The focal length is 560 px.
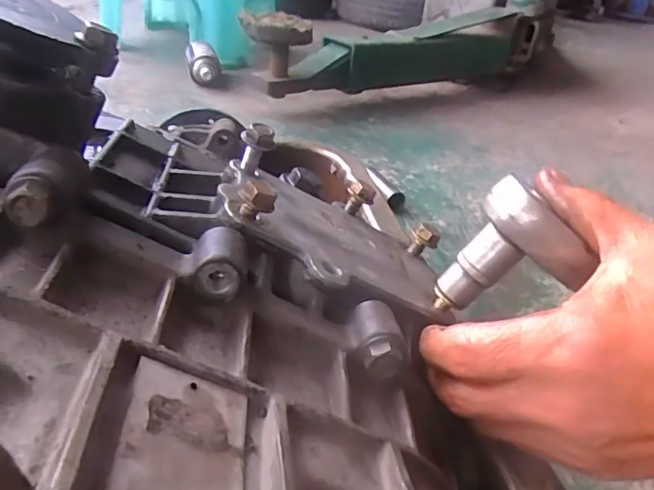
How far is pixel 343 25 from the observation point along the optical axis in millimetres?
1975

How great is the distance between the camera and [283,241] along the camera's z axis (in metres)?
0.236

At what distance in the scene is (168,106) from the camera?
94.2 centimetres

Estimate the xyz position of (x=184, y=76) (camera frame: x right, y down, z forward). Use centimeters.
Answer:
(-28.8, -34.3, 111.1)

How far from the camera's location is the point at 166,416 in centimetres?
15.2

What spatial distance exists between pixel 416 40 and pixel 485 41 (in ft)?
0.806

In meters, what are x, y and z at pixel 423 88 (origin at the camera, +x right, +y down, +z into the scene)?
(0.208, -0.339, 1.207)

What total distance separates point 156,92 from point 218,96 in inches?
4.39

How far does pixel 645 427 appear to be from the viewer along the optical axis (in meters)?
0.197

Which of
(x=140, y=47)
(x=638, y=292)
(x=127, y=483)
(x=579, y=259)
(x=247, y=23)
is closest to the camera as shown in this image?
(x=127, y=483)

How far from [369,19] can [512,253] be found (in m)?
1.903

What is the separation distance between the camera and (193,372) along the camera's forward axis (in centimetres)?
16.8

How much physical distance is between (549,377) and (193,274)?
0.426 ft

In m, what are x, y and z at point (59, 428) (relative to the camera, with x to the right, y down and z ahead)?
(-0.064, 0.044, 0.132)

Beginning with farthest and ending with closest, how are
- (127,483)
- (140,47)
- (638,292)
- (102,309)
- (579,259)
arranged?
1. (140,47)
2. (579,259)
3. (638,292)
4. (102,309)
5. (127,483)

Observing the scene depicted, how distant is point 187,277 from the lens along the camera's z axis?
0.195m

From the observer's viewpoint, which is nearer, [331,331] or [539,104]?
[331,331]

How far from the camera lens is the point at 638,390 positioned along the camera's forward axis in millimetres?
193

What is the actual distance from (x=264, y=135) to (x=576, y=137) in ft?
3.341

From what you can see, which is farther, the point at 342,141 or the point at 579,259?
the point at 342,141

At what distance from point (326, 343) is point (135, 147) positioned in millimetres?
150

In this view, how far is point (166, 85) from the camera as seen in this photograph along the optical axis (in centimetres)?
103.9

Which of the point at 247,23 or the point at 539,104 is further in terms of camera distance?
the point at 539,104
